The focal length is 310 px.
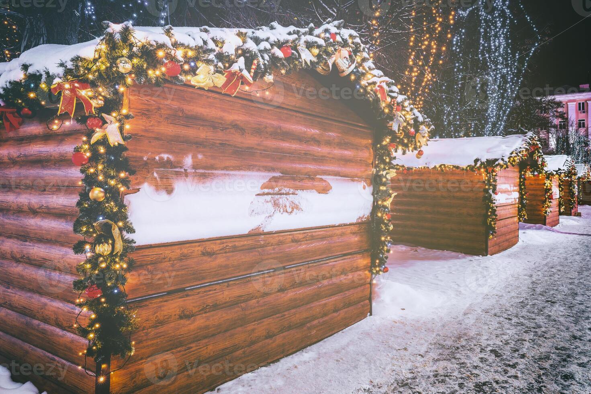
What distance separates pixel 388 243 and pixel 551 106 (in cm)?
3670

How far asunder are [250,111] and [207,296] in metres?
2.07

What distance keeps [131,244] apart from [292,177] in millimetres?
2102

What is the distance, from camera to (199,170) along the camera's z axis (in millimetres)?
3133

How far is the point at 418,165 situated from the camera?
11469 mm

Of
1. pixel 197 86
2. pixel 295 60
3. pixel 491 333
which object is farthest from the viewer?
pixel 491 333

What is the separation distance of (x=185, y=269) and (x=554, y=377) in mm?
4520

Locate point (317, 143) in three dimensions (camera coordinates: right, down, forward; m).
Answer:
(0.31, -0.76, 4.43)

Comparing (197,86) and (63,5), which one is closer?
(197,86)

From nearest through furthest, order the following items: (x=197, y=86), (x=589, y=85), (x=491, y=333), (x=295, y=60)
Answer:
(x=197, y=86) < (x=295, y=60) < (x=491, y=333) < (x=589, y=85)

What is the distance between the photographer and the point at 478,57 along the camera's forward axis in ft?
61.1

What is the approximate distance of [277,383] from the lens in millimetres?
3467

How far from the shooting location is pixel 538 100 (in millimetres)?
26234

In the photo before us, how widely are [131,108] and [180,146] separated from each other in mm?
513

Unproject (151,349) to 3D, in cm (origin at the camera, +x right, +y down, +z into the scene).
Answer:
(-130, 138, 281)

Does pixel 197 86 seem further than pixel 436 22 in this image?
No

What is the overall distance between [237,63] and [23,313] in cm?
348

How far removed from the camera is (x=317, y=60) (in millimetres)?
3717

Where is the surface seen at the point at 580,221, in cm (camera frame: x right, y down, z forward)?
(1952, 167, 2134)

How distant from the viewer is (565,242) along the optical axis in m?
13.5

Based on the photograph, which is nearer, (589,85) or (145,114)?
(145,114)

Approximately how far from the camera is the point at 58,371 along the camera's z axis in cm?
291

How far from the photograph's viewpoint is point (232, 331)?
136 inches
